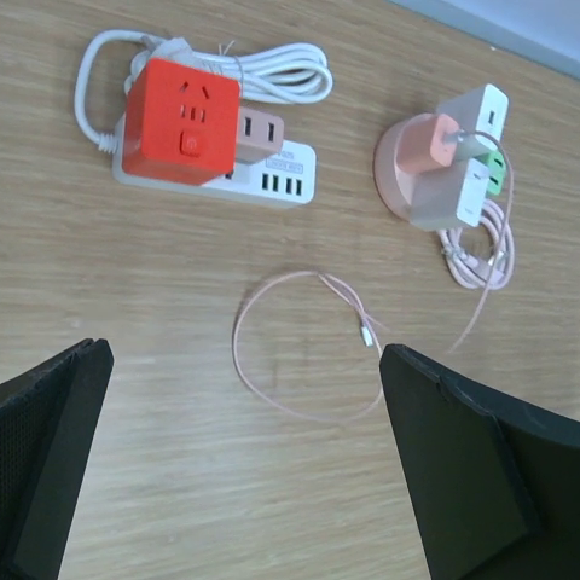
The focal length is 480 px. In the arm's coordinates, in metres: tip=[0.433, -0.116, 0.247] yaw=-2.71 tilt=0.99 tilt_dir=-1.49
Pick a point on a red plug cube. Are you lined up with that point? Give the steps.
Red plug cube: pixel (181, 108)
Where the gripper would land if lowered vertically: (104, 326)
Offset right in the picture ≈ 0.027 m
Offset up in the picture ≈ 0.132 m
Picture right, in the arm's axes = (cos(yaw), sin(yaw)) = (cos(-2.71), sin(-2.71)) = (-0.908, -0.418)
Picture up, in the arm's axes = (-sin(yaw), cos(yaw)) = (0.418, -0.908)
Move = offset right * picture right + offset up * picture up = 0.027 * (-0.908, -0.418) + 0.132 * (0.418, -0.908) = (0.031, -0.131) m
Target = tip + move = (0.433, -0.116) + (0.031, -0.131) = (0.464, -0.247) m
Distance to move = sqrt(0.031^2 + (-0.131)^2) = 0.135 m
Lined up (within 0.02 m)? 0.135 >= 0.02, so no
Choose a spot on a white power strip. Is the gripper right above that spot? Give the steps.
White power strip: pixel (278, 181)
Where the gripper would land if lowered vertically: (104, 326)
Offset right in the picture ≈ 0.127 m
Offset up in the picture ≈ 0.113 m
Picture right, in the arm's axes = (cos(yaw), sin(yaw)) = (cos(-2.71), sin(-2.71)) = (-0.908, -0.418)
Picture up, in the arm's axes = (-sin(yaw), cos(yaw)) = (0.418, -0.908)
Move = offset right * picture right + offset up * picture up = 0.127 * (-0.908, -0.418) + 0.113 * (0.418, -0.908) = (-0.068, -0.156) m
Target = tip + move = (0.433, -0.116) + (-0.068, -0.156) = (0.365, -0.272) m
Distance to move = sqrt((-0.068)^2 + (-0.156)^2) = 0.170 m
Lined up (within 0.02 m)? 0.170 >= 0.02, so no
